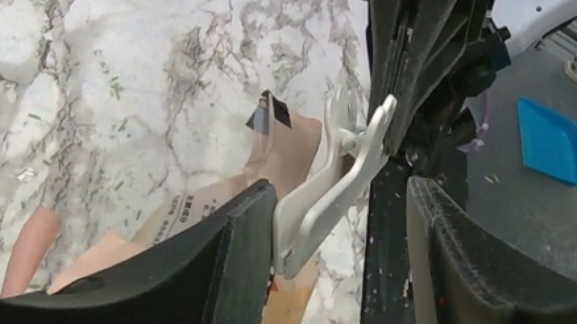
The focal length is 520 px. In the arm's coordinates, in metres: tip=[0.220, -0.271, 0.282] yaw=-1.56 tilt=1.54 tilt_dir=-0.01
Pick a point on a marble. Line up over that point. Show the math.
Marble: pixel (107, 58)
Where the gripper would land: (320, 207)
Offset right in the image ≈ -0.084 m
Offset up in the image ≈ 0.232 m
Image right, in the arm's axes = (cos(yaw), sin(yaw)) = (cos(-1.56), sin(-1.56)) = (0.011, -1.000)
Image up, in the arm's axes = (-sin(yaw), cos(yaw)) = (1.000, 0.011)
Move = offset right × image right + offset up × image up = -0.084 × (0.011, -1.000) + 0.232 × (1.000, 0.011) = (0.231, 0.087) m
Goal = tip + move = (0.220, -0.271) + (0.231, 0.087) = (0.451, -0.184) m
Length of the move = √(0.231² + 0.087²) = 0.247 m
Already lined up (within 0.02 m)? 0.247 ≥ 0.02, so no
